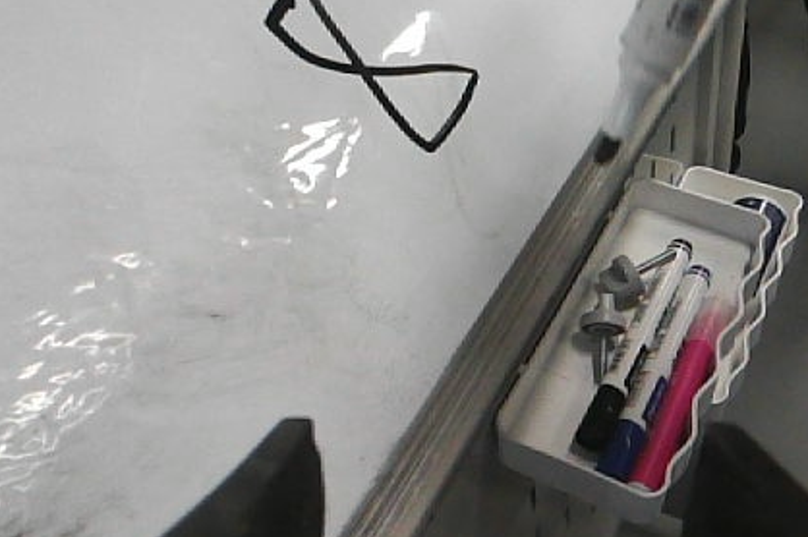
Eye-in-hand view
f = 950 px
gripper advance to level with the marker at pixel (596, 427) = 30.2 centimetres
L/R of the marker at pixel (596, 427) w.r.t. gripper = right
